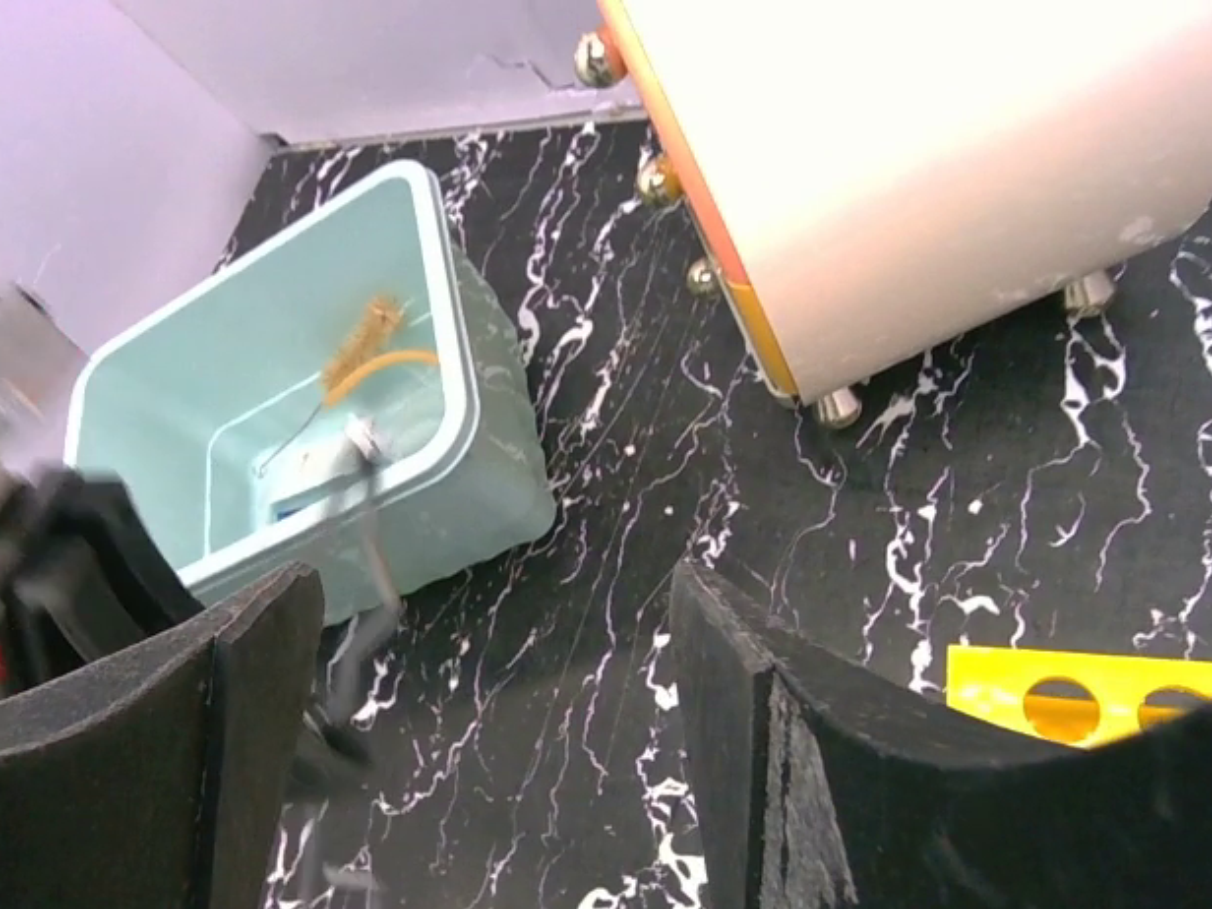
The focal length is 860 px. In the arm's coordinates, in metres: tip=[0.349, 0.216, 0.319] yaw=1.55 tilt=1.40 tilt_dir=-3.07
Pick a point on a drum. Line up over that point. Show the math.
Drum: at (959, 158)
Going straight down, the gripper lands at: (848, 800)
Gap right in the image ~ 0.104 m
Gap up in the image ~ 0.166 m
Image right, in the arm's axes = (cos(yaw), sin(yaw)) = (cos(1.55), sin(1.55)) = (0.021, 1.000)
Image up, in the arm's axes = (-sin(yaw), cos(yaw)) = (-1.000, 0.021)
Move = gap right * image right + gap up * image up = 0.104 * (0.021, 1.000) + 0.166 * (-1.000, 0.021) = (-0.164, 0.107) m
New position = tip + move = (0.349, 0.216) + (-0.164, 0.107) = (0.185, 0.323) m
Length of the move = sqrt((-0.164)**2 + 0.107**2) = 0.196 m
Lined up before moving (within 0.02 m)? 0.196 >= 0.02, so no
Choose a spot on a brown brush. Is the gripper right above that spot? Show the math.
Brown brush: at (368, 345)
Going straight down, the gripper lands at: (848, 800)
Gap right in the image ~ -0.241 m
Gap up in the image ~ 0.299 m
Image right, in the arm's axes = (cos(yaw), sin(yaw)) = (cos(1.55), sin(1.55)) = (0.021, 1.000)
Image up, in the arm's axes = (-sin(yaw), cos(yaw)) = (-1.000, 0.021)
Move = gap right * image right + gap up * image up = -0.241 * (0.021, 1.000) + 0.299 * (-1.000, 0.021) = (-0.304, -0.235) m
New position = tip + move = (0.349, 0.216) + (-0.304, -0.235) = (0.045, -0.019) m
Length of the move = sqrt((-0.304)**2 + (-0.235)**2) = 0.384 m
Lined up (within 0.02 m)? 0.384 >= 0.02, so no
